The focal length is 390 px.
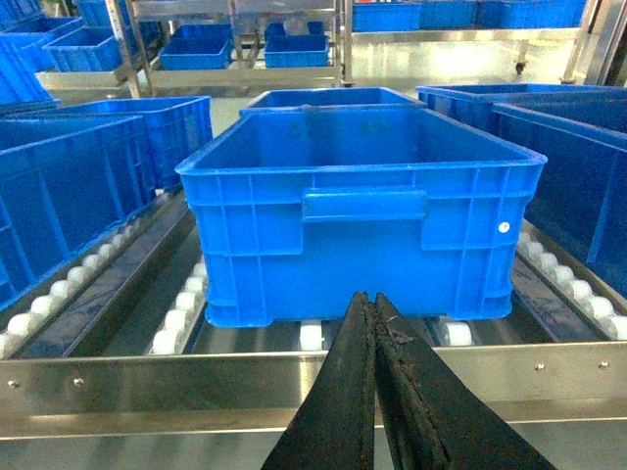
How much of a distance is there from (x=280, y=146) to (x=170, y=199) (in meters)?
0.240

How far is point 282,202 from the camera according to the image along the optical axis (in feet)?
1.077

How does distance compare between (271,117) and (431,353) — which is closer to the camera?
(431,353)

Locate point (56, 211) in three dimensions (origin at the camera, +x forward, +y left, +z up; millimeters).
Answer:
(514, 349, 41)

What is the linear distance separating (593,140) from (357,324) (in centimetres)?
51.4

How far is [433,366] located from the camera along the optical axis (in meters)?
0.072

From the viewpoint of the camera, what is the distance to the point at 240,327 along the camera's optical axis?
0.390 meters

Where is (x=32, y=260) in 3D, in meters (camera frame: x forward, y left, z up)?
(0.479, 0.354, -0.023)

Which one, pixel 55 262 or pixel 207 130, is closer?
pixel 55 262

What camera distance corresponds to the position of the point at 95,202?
59.5cm

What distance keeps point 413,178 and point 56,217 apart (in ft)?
1.528

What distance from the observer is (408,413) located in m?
0.068

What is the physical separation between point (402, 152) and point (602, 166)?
34.9 cm

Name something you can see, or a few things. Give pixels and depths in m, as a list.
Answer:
- large blue crate [362, 210]: 0.323 m

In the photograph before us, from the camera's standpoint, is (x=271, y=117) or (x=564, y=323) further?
(x=271, y=117)

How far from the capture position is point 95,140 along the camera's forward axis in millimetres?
584

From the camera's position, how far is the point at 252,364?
0.336m

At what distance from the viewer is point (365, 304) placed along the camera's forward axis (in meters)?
0.094
